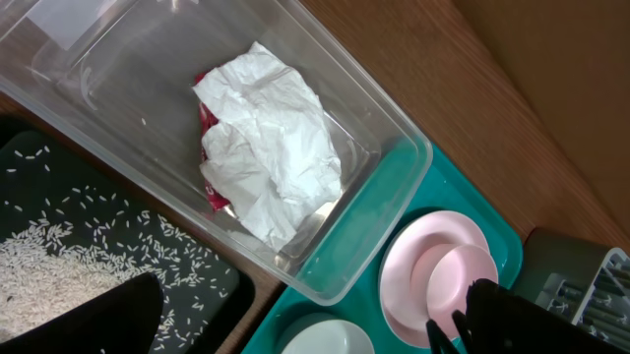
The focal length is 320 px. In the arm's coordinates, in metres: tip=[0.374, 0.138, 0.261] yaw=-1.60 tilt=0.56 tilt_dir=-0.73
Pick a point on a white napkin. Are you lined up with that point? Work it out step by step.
White napkin: pixel (272, 166)
Spot straight below the gripper: (228, 204)
Gap right in the picture ≈ 0.040 m
Gap up in the picture ≈ 0.036 m
Picture right, in the arm's axes = (cos(yaw), sin(yaw)) = (cos(-1.60), sin(-1.60)) = (-0.029, -1.000)
Picture up, in the arm's axes = (-sin(yaw), cos(yaw)) = (1.000, -0.029)
Move = gap right × picture right + gap up × picture up = 0.040 × (-0.029, -1.000) + 0.036 × (1.000, -0.029) = (0.035, -0.041) m
Target = tip + move = (0.374, 0.138) + (0.035, -0.041) = (0.409, 0.097) m
Distance to move = √(0.035² + (-0.041)²) = 0.054 m
Lined up (within 0.02 m)? 0.054 ≥ 0.02, so no
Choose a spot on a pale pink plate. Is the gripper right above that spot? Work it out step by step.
Pale pink plate: pixel (443, 227)
Spot straight below the gripper: (228, 204)
Gap right in the picture ≈ 0.288 m
Gap up in the picture ≈ -0.047 m
Picture right, in the arm's axes = (cos(yaw), sin(yaw)) = (cos(-1.60), sin(-1.60)) = (-0.029, -1.000)
Picture up, in the arm's axes = (-sin(yaw), cos(yaw)) = (1.000, -0.029)
Move = gap right × picture right + gap up × picture up = 0.288 × (-0.029, -1.000) + (-0.047) × (1.000, -0.029) = (-0.055, -0.287) m
Target = tip + move = (0.374, 0.138) + (-0.055, -0.287) = (0.319, -0.149) m
Distance to move = √((-0.055)² + (-0.287)²) = 0.292 m
Lined up (within 0.02 m)? 0.292 ≥ 0.02, so no
